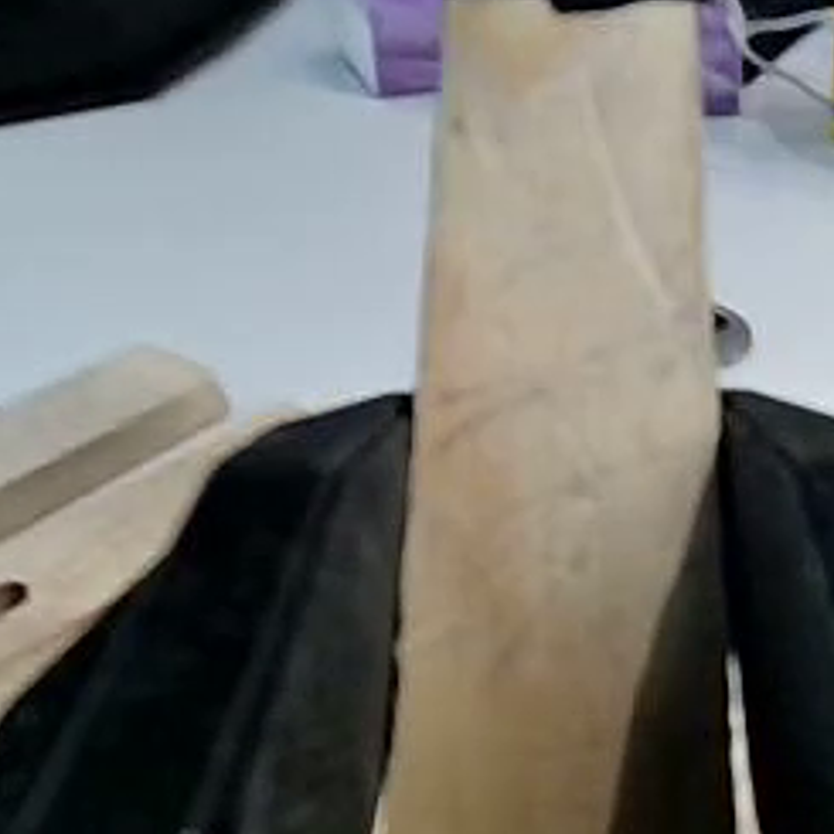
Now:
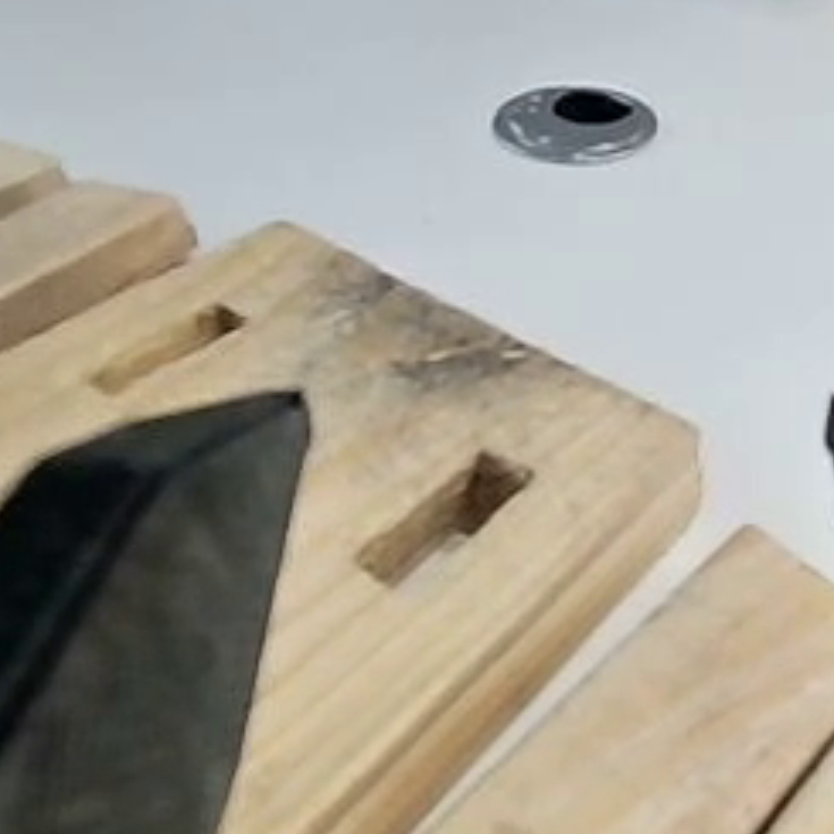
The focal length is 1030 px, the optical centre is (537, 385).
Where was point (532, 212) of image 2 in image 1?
hidden
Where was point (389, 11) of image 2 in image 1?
hidden
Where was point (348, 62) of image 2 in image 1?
hidden
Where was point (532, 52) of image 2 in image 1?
hidden
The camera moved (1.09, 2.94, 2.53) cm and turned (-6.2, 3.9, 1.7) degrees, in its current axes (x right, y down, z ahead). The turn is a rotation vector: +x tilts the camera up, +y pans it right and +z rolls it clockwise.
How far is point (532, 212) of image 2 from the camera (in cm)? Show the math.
In image 1: hidden, so can't triangulate
Depth ≈ 32.0 cm
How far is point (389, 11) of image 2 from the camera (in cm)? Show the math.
In image 1: hidden, so can't triangulate
Depth ≈ 45.6 cm
